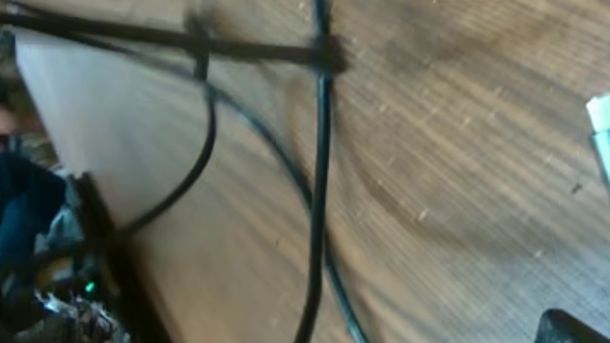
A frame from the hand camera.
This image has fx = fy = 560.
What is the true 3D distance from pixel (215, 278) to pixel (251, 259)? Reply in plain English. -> About 2.0 inches apart.
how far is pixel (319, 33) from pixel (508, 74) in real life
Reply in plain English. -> Best guess: 3.5 inches.
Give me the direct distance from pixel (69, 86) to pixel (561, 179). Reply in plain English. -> Estimated: 21.8 inches.
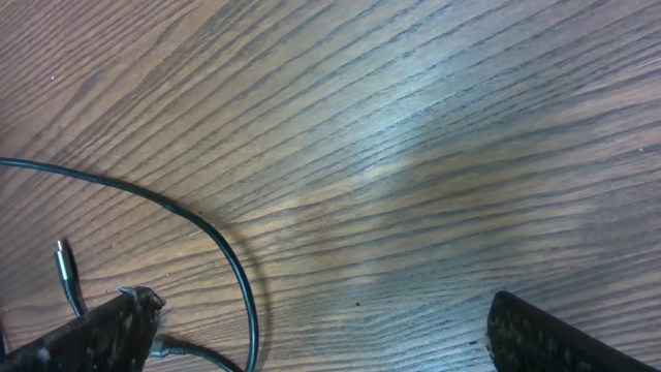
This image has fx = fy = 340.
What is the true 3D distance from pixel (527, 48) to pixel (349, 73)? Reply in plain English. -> About 3.1 inches apart.
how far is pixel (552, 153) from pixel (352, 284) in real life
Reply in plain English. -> Best guess: 4.4 inches.
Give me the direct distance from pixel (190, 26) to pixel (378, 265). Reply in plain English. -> Estimated: 6.7 inches.
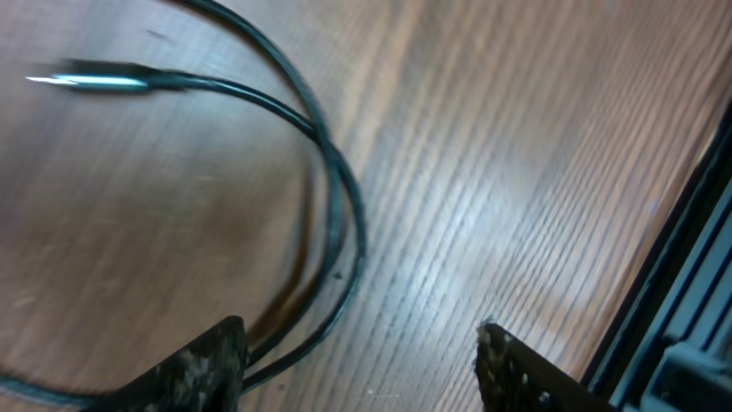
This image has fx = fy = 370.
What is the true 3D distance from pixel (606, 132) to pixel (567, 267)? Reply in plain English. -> About 3.0 inches apart.
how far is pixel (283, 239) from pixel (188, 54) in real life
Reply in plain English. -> Best guess: 3.1 inches.
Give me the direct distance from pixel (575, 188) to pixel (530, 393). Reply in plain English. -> Estimated: 6.2 inches.
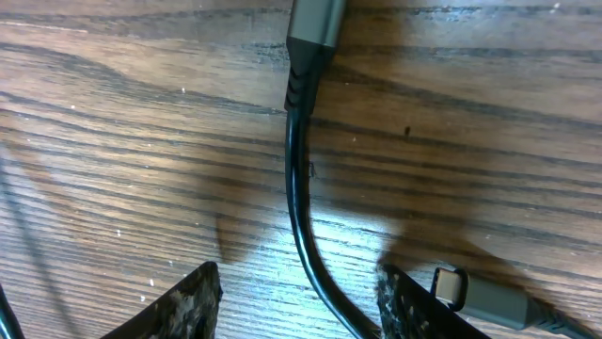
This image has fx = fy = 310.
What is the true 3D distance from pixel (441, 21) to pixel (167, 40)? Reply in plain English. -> About 2.5 inches apart.
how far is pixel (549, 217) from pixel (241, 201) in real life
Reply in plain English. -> Best guess: 3.3 inches.
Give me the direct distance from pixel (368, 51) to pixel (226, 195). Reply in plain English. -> Estimated: 2.2 inches.
